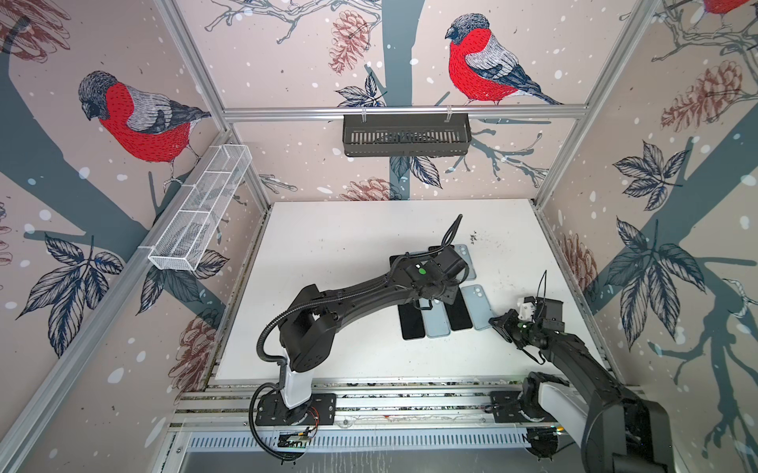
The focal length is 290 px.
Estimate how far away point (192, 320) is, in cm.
83.2
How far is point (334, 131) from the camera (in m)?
1.049
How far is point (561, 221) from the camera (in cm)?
113.5
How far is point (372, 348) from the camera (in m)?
0.862
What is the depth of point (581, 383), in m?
0.511
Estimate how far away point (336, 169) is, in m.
1.166
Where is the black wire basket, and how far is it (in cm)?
(409, 137), 109.1 cm
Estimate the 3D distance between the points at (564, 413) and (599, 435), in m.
0.150
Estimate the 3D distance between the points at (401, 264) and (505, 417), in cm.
50.6
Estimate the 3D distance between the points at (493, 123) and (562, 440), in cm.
95.7
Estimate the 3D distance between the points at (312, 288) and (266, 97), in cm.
75.7
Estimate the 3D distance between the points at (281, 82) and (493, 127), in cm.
74.2
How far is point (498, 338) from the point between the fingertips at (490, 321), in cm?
5.5
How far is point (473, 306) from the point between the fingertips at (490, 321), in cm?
7.7
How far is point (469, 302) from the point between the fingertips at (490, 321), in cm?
8.9
